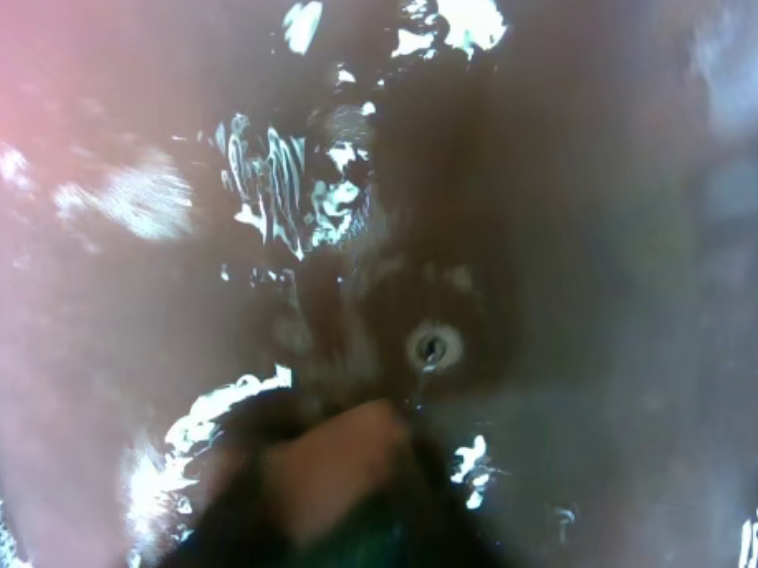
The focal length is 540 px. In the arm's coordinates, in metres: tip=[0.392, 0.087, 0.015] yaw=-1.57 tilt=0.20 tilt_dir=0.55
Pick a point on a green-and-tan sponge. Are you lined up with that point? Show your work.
Green-and-tan sponge: pixel (323, 471)
Going straight down, the gripper lands at: (325, 465)
Error right in the picture ≈ 0.001 m
Error up in the picture ≈ 0.001 m
Picture right, in the arm's axes = (cos(yaw), sin(yaw)) = (cos(-1.57), sin(-1.57)) = (0.001, -1.000)
Picture up, in the arm's axes = (-sin(yaw), cos(yaw)) = (1.000, 0.001)
Move = error right × picture right + error up × picture up = 0.001 × (0.001, -1.000) + 0.001 × (1.000, 0.001) = (0.001, -0.001) m
Goal = tip + move = (0.392, 0.087) + (0.001, -0.001) = (0.393, 0.086) m
Length of the move = √(0.001² + (-0.001)²) = 0.001 m
Lined up (within 0.02 m)? 0.001 < 0.02, so yes
